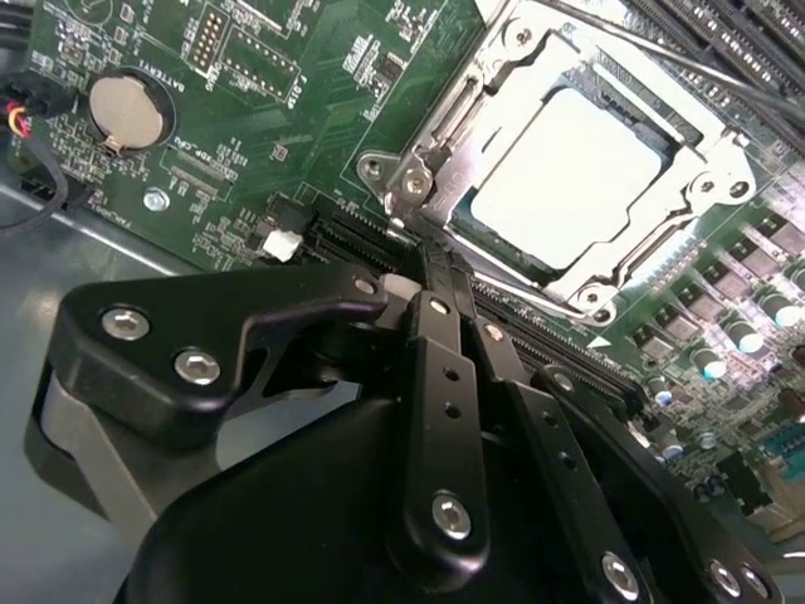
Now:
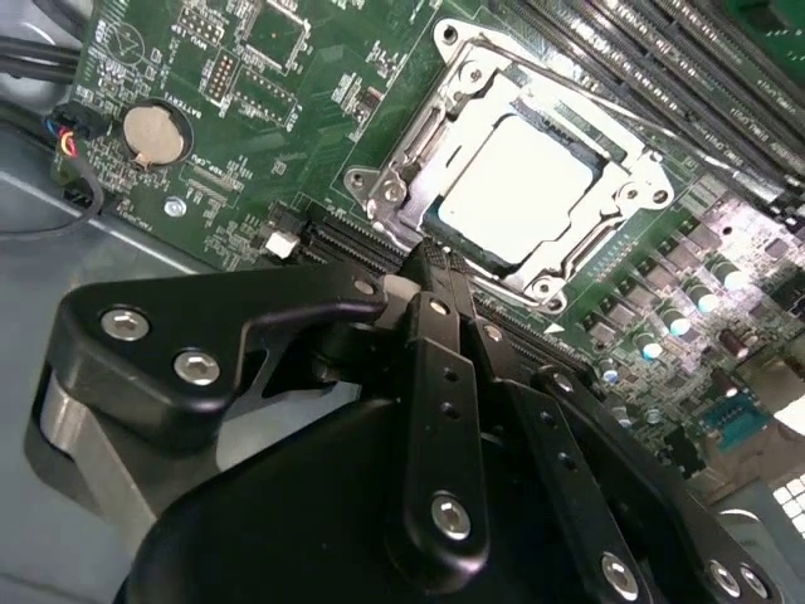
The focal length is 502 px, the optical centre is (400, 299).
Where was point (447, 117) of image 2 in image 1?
[485, 91]
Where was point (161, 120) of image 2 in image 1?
[135, 94]
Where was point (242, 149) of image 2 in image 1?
[234, 130]
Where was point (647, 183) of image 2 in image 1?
[726, 172]
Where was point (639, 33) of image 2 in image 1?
out of view
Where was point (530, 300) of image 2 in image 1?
[574, 311]
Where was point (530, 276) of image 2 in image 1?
[576, 283]
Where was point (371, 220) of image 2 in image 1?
[389, 216]
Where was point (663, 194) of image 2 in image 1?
[742, 186]
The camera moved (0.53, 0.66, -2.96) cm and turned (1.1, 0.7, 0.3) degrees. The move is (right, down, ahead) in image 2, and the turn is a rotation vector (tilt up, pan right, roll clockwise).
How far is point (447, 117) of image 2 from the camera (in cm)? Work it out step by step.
Same point in image 1: (485, 91)
Lens distortion: small
With the camera's turn undone = (485, 91) rotated by (-1.1, -0.7, -0.3) degrees = (477, 102)
Shift in x = 477 - 447 = 30 px
Pixels from centre = 477 - 400 = 77 px
Depth = (focal length * move right - pixels from centre * move ahead) / shift = (502 * 0.53 - 77 * (-2.96)) / 30 = (266.06 - (-227.92)) / 30 = 493.98 / 30 = 16.5 cm
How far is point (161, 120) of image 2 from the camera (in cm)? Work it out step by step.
Same point in image 1: (135, 94)
Lens distortion: small
With the camera's turn undone = (135, 94) rotated by (-1.1, -0.7, -0.3) degrees = (128, 105)
Shift in x = 128 - 161 = -33 px
Pixels from centre = 128 - 400 = -272 px
Depth = (focal length * move right - pixels from centre * move ahead) / shift = (502 * 0.53 - (-272) * (-2.96)) / (-33) = (266.06 - 805.12) / (-33) = -539.06 / (-33) = 16.3 cm
